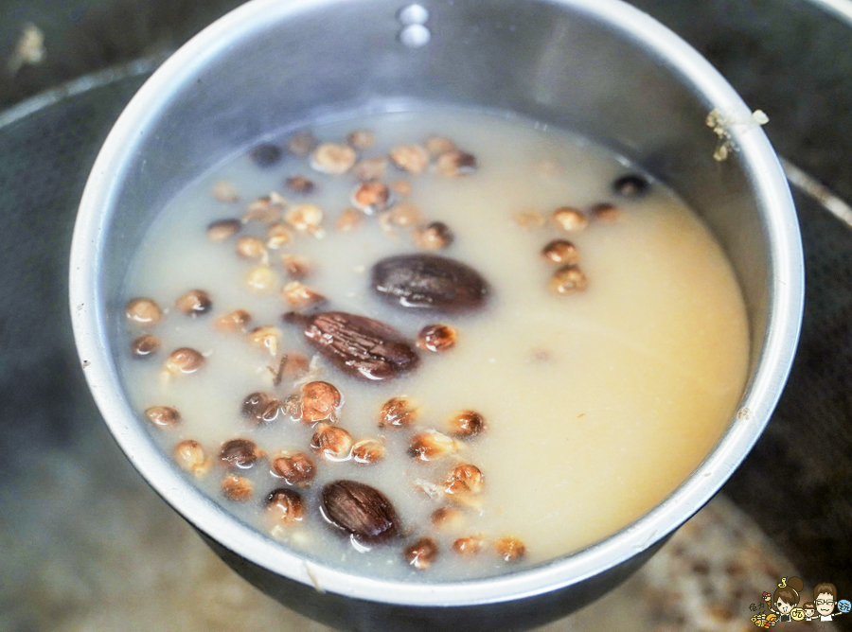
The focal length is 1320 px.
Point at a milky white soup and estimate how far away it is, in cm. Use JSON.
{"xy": [508, 360], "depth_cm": 28.5}
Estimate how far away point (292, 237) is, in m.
0.307
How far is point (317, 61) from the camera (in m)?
0.320
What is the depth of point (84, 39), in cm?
33.6
